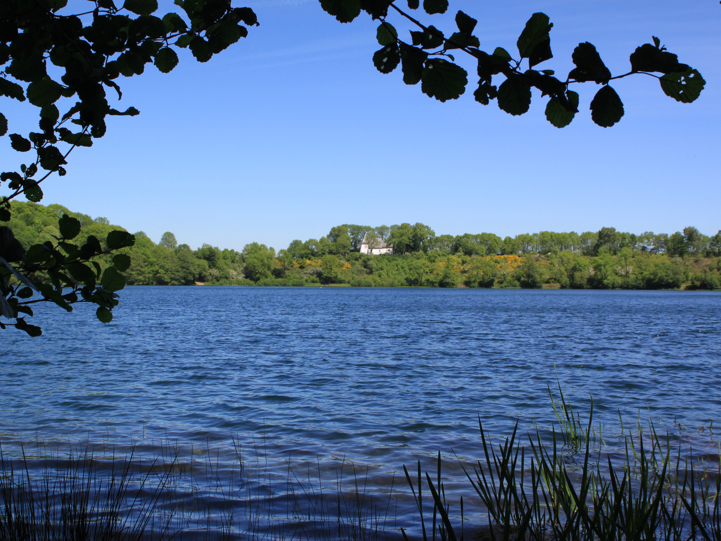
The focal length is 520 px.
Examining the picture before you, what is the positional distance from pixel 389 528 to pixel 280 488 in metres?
1.73

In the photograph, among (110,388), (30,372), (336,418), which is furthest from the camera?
(30,372)

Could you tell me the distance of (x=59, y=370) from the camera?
17.5 metres

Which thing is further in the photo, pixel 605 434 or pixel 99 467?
pixel 605 434

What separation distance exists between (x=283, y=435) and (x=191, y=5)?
8412 millimetres

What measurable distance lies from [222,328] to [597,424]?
27453mm

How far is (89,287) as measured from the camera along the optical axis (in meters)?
2.44

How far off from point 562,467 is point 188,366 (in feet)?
55.2

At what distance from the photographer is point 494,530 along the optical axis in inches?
204

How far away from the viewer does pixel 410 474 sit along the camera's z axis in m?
7.60

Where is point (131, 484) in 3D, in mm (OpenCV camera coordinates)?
(-2920, 2740, 6799)

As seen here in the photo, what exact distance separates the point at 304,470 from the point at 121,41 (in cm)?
654

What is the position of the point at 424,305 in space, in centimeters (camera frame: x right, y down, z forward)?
(843, 458, 6863)

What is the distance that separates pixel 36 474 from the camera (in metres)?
6.96

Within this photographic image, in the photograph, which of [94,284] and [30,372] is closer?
[94,284]

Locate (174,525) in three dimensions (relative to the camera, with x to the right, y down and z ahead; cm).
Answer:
(-186, 255, 531)

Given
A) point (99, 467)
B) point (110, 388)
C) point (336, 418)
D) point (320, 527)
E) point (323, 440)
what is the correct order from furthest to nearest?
1. point (110, 388)
2. point (336, 418)
3. point (323, 440)
4. point (99, 467)
5. point (320, 527)

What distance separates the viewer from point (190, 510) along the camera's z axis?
19.1 feet

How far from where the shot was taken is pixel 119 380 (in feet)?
51.3

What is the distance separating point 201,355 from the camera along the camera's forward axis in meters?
21.5

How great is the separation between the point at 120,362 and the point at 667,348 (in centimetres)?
2349

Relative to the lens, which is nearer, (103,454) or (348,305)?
(103,454)

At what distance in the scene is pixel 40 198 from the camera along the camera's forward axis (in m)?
2.98
